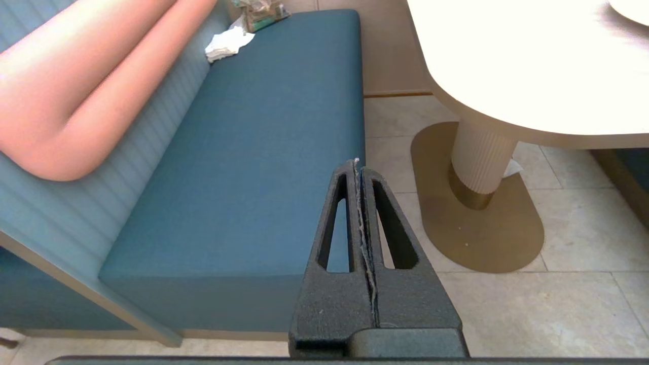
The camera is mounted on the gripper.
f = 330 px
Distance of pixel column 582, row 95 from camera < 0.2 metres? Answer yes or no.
no

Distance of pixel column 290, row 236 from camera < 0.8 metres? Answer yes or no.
yes

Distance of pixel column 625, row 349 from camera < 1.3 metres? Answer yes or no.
yes

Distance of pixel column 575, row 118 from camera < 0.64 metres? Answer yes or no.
yes

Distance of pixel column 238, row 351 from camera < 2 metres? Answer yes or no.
yes

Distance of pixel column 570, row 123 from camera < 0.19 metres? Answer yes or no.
no

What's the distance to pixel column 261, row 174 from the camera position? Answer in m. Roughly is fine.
0.71 metres

